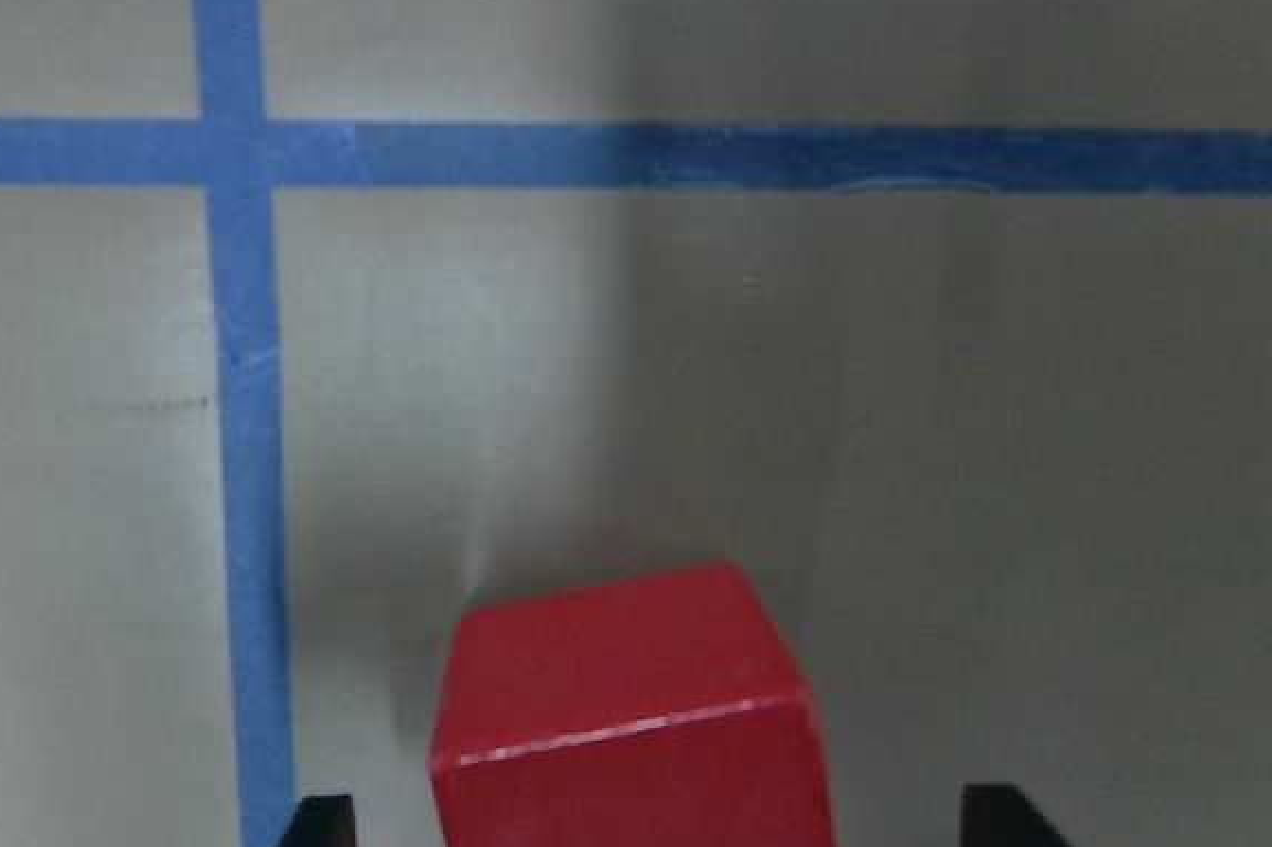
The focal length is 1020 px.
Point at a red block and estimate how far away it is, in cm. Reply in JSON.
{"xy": [633, 799], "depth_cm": 13.0}
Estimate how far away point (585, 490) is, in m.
0.171
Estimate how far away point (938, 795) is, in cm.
18.6
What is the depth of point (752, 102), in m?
0.159
